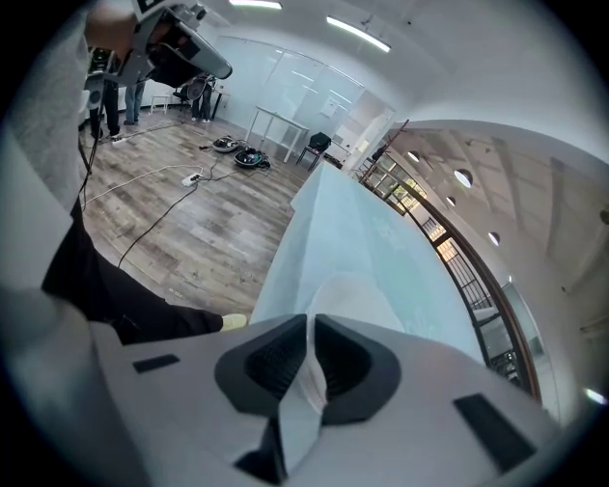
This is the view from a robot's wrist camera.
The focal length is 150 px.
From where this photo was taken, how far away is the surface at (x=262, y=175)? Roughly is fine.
187 centimetres
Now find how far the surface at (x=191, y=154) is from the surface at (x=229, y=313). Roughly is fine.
197 centimetres
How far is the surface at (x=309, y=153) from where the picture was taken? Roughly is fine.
347 centimetres
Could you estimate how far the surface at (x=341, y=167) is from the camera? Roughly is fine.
463 centimetres
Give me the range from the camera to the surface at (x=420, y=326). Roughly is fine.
22 centimetres
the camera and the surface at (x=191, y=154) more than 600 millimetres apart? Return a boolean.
true
